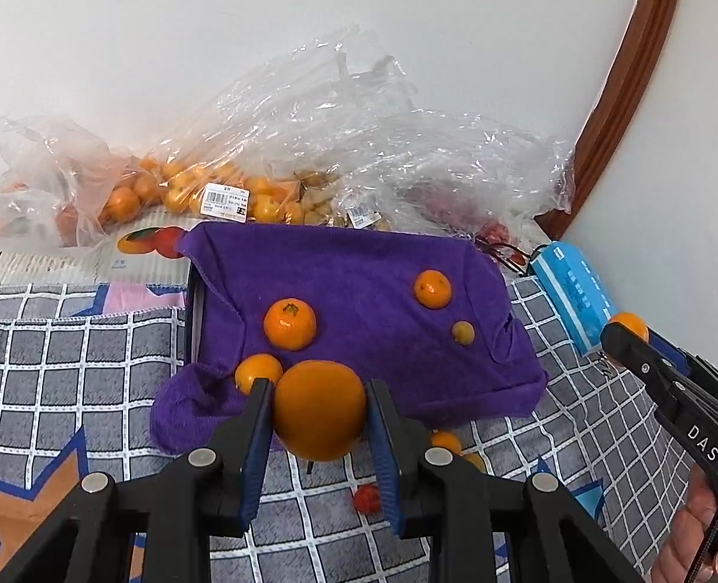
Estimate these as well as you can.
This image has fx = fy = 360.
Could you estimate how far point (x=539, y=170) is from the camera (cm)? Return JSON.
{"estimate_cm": 50}
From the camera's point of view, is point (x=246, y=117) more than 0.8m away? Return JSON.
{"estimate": false}
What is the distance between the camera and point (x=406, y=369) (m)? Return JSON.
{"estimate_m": 0.33}
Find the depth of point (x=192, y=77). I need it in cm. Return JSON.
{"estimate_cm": 34}
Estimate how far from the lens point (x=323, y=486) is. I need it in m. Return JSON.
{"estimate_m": 0.24}
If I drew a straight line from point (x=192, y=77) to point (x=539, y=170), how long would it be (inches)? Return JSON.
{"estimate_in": 20}
